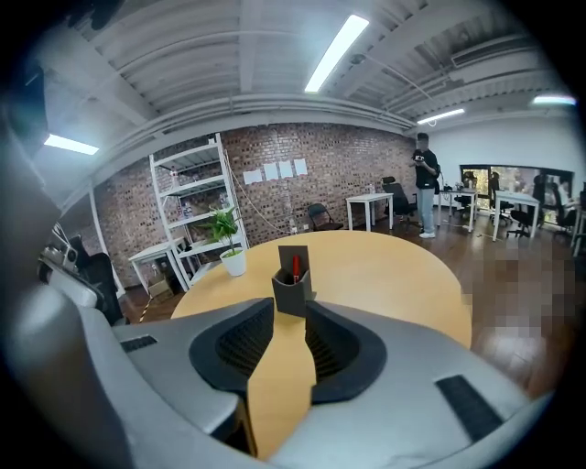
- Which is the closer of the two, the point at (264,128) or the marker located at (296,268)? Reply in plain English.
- Closer: the marker located at (296,268)
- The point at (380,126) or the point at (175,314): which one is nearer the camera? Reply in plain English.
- It looks like the point at (175,314) is nearer.
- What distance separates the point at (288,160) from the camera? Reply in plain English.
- 223cm.
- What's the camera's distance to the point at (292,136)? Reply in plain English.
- Looks like 216cm.
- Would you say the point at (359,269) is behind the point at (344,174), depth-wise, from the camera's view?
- No.
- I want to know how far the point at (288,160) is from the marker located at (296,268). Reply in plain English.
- 233cm
